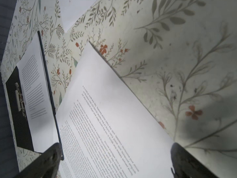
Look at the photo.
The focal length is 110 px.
Q1. The loose file @ (x=109, y=117) — how far ahead of the fingertips along the approach axis? I need it in m. Leave out the unit.
A1. 0.063

Q2. How far to the left or right of where the gripper is pointing is the loose file @ (x=109, y=117)? I need it in m.
A2. 0.009 to the left

